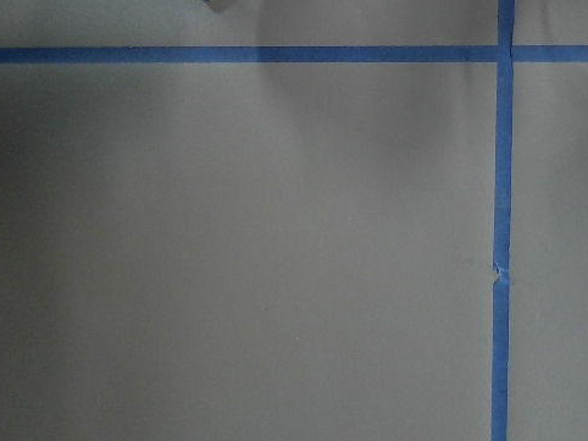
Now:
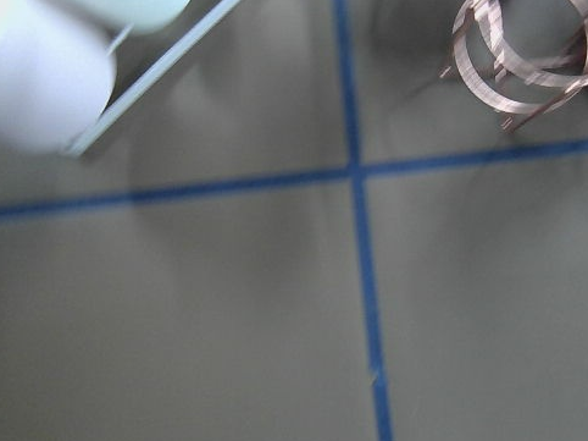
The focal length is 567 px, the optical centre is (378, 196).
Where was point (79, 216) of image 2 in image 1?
[203, 68]
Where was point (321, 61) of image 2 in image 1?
out of view
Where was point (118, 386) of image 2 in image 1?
[229, 251]
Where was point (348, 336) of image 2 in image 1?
[473, 233]
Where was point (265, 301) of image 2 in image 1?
[388, 183]
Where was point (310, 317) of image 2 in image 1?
[435, 207]
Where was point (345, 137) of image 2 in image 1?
[499, 12]
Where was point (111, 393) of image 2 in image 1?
[221, 257]
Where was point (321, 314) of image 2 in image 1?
[447, 206]
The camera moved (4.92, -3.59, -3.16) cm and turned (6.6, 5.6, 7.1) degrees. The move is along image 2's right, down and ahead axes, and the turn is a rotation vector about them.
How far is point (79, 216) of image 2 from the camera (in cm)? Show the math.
In image 1: (203, 68)
Lens distortion: small
Without the rotation = (203, 68) rotated by (-6.6, -5.6, -7.1) degrees = (133, 158)
Disparity in y = 158 − 216 = -58 px
Pixels from centre = 158 − 196 = -38 px
Depth = (focal length × move down − pixels from centre × move ahead) ÷ disparity = (567 × (-3.59) − (-38) × (-3.16)) ÷ (-58) = (-2035.53 − 120.08) ÷ (-58) = -2155.61 ÷ (-58) = 37.2 cm
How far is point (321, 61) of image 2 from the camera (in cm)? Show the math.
In image 1: out of view, so can't triangulate
Estimated depth ≈ 39.2 cm
